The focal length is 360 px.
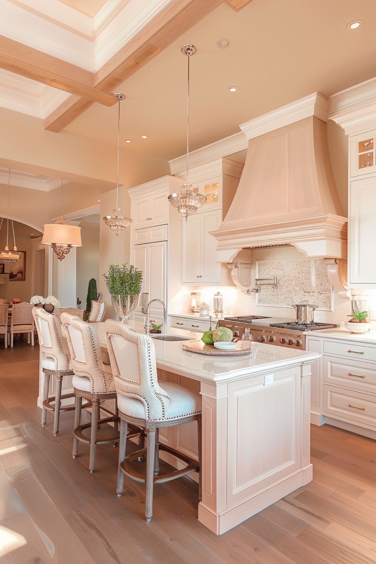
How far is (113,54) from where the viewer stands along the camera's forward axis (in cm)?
336

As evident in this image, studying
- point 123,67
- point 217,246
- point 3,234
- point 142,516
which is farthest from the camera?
point 3,234

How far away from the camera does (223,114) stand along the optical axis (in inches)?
171

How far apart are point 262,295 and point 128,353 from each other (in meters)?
3.01

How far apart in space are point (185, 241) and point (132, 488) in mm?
3628

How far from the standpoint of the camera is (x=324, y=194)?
143 inches

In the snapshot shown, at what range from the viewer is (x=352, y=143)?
346cm

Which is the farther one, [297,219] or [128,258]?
[128,258]

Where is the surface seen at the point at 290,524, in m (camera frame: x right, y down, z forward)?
(0.58, 1.36, 2.02)

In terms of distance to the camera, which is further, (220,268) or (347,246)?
(220,268)

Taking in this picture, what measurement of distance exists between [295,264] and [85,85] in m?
3.04

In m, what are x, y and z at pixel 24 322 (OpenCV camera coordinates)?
(-3.53, 0.87, 7.71)

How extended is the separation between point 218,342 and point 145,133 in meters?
3.64

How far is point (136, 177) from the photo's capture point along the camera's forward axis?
5.86 m

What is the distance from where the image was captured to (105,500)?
223cm

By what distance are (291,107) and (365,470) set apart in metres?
3.61

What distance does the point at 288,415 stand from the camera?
2297 millimetres

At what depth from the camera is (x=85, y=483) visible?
2.42 meters

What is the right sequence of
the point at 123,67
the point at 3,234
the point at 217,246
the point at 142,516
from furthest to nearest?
1. the point at 3,234
2. the point at 217,246
3. the point at 123,67
4. the point at 142,516

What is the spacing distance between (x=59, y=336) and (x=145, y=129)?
306cm

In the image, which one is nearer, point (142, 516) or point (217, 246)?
point (142, 516)

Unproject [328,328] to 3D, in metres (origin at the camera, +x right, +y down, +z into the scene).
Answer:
(1.47, 0.49, 3.75)

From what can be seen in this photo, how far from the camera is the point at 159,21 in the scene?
9.08 feet
